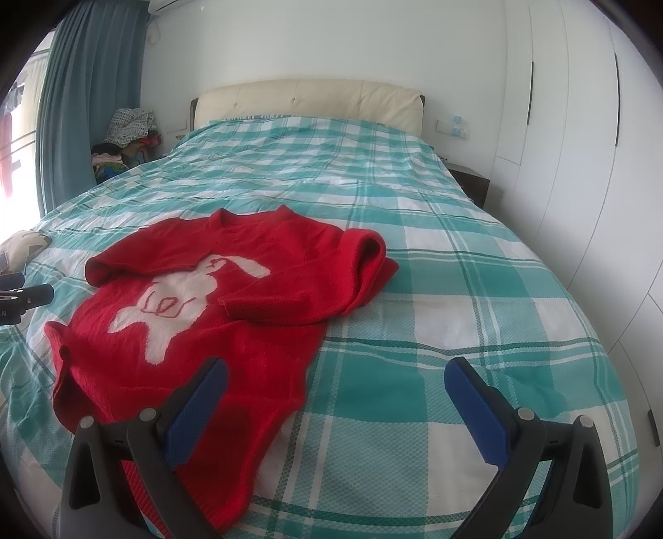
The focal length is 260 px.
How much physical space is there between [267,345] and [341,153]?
1.152 metres

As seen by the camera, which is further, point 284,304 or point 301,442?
point 284,304

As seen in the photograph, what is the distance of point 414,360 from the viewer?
233 millimetres

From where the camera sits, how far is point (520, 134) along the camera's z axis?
1.126m

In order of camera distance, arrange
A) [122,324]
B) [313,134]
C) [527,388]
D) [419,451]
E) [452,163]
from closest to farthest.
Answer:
1. [419,451]
2. [527,388]
3. [122,324]
4. [313,134]
5. [452,163]

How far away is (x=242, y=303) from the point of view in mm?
249

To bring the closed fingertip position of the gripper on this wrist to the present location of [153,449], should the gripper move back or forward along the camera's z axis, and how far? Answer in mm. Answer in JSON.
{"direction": "back", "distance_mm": 84}

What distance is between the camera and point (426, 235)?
411 mm

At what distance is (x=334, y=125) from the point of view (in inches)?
50.05

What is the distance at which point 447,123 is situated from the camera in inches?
56.56

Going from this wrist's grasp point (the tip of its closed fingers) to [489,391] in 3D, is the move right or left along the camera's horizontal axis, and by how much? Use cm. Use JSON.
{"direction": "right", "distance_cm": 5.4}

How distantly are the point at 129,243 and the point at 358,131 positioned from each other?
4.440ft

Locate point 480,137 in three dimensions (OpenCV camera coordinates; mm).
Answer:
(1088, -1113, 1443)

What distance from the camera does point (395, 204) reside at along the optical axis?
1.748ft

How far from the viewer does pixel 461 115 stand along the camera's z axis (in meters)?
1.377

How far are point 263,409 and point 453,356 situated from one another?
0.621 feet

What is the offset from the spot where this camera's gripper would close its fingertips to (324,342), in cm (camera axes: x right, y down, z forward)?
(-1.1, 1.9, 11.9)

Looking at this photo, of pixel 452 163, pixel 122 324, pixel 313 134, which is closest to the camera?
pixel 122 324

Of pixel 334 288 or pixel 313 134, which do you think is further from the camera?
pixel 313 134

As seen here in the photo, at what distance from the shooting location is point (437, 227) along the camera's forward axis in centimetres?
43.8

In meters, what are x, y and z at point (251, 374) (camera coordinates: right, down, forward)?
(-0.066, 0.070, 0.186)

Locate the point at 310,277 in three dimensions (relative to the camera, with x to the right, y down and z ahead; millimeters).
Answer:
(-30, -10, 304)

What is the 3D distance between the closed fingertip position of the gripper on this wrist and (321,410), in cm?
7.9

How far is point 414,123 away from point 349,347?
5.351ft

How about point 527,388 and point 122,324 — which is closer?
point 527,388

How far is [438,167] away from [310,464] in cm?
128.7

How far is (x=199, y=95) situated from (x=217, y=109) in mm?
304
